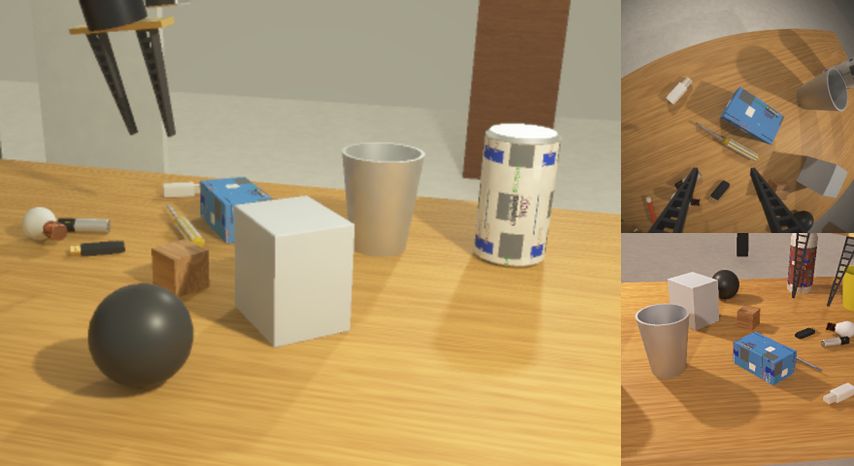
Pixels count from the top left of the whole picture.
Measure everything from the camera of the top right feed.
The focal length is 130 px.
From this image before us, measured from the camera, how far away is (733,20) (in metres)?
0.986

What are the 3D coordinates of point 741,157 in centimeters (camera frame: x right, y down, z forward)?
(0.8, 7.4, 21.9)

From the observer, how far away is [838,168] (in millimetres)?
181

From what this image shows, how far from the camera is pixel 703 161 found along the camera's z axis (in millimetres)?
201

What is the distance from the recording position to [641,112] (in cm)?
17.7

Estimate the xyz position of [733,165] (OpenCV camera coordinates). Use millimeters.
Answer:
(-6, 87, 214)

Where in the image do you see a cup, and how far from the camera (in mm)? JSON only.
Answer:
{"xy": [821, 94], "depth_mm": 182}

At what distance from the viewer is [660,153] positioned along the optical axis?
7.19 inches

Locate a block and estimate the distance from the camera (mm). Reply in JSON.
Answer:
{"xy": [780, 187], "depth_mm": 201}

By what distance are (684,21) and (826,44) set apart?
1.136 metres

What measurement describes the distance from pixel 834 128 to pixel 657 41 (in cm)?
126.4

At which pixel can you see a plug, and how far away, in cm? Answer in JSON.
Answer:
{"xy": [719, 191], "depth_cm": 19.8}

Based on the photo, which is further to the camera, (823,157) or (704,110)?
(823,157)

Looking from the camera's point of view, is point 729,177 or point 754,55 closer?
point 729,177

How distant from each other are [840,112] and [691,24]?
4.008ft

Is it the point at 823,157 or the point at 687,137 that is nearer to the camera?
the point at 687,137

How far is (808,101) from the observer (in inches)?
8.69

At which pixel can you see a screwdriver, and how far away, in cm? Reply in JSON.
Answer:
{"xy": [733, 145], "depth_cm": 20.3}

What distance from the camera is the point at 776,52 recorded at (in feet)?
0.829

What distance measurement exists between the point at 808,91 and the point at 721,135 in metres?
0.181

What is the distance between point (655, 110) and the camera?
0.604 feet

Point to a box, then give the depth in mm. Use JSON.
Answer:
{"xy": [752, 116], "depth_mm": 185}

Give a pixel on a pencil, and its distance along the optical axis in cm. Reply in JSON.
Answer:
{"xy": [651, 209], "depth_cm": 15.9}
